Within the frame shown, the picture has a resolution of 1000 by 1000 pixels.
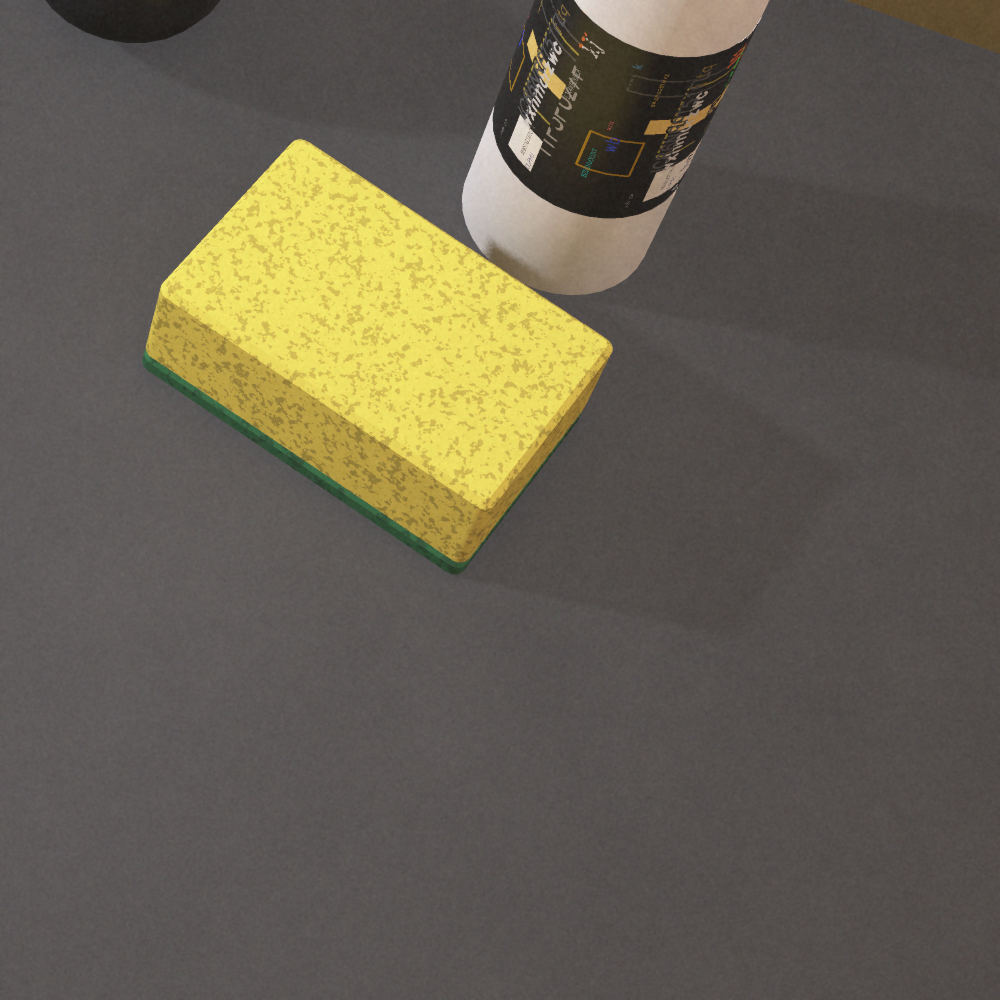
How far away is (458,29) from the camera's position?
93.9 cm

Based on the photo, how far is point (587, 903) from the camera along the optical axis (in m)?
0.793

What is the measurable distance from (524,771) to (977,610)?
6.08 inches

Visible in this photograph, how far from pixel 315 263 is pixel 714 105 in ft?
0.399

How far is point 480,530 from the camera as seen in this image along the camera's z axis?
814 millimetres

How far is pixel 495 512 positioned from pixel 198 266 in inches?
4.21

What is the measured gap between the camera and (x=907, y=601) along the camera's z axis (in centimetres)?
86.8

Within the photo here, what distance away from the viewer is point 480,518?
808mm

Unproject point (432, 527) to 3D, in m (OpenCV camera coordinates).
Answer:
(-0.019, 0.008, 0.822)

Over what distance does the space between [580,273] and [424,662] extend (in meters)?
0.139

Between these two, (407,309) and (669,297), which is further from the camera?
(669,297)

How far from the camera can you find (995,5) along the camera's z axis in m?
0.973

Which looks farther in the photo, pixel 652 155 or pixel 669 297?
pixel 669 297

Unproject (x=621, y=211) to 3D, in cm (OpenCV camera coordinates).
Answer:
(3.5, -8.4, 86.1)

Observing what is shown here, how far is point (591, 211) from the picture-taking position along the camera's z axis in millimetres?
859

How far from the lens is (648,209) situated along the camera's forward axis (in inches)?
34.13

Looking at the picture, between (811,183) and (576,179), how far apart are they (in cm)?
12.1

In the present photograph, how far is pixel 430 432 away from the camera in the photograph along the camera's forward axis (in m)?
0.810

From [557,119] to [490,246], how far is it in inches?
2.67

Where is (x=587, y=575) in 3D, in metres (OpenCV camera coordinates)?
(0.025, 0.022, 0.846)
